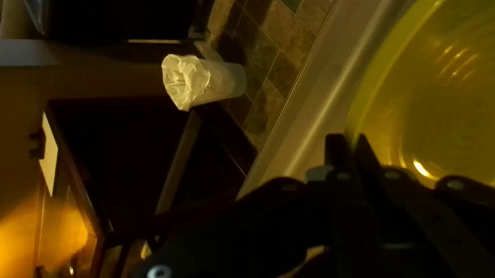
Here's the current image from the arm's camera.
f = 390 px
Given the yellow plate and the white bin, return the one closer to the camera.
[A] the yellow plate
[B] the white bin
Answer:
A
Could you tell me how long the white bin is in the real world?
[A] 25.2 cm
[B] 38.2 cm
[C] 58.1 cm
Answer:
B
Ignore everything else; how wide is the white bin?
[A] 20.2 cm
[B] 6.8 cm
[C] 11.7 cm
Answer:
A
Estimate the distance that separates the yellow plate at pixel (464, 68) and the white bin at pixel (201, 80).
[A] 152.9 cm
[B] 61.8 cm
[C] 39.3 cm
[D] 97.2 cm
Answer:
A
